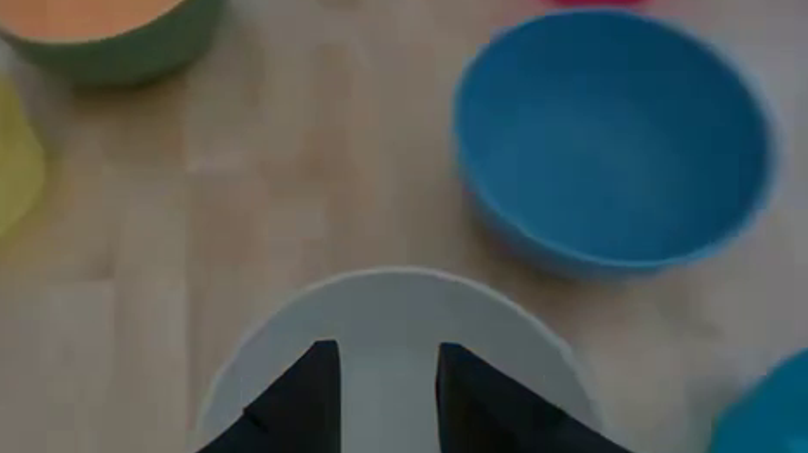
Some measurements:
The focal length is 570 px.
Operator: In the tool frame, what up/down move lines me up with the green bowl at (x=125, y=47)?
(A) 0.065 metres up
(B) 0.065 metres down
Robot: (A)
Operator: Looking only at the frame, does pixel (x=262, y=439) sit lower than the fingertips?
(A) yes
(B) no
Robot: (A)
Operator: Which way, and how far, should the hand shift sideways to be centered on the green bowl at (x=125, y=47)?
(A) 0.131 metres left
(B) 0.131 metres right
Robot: (A)
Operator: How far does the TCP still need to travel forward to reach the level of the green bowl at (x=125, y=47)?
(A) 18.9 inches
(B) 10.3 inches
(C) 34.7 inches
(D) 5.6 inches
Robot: (B)
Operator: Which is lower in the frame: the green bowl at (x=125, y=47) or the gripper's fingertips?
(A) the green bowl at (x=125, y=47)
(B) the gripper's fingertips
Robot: (B)
